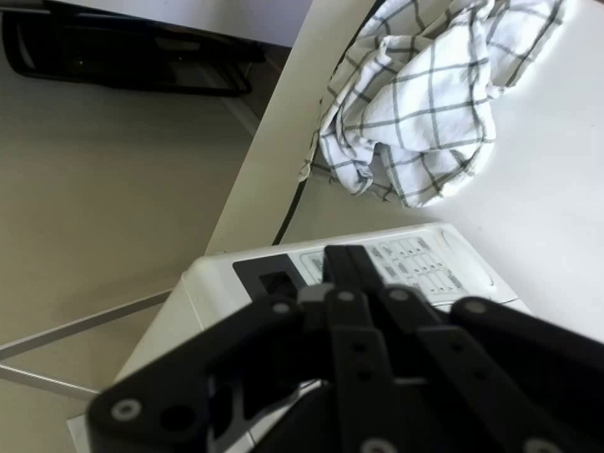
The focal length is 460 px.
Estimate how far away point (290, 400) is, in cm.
12.5
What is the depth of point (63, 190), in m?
1.229
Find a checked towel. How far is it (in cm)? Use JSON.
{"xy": [440, 52], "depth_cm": 43.0}
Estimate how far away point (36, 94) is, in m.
1.495
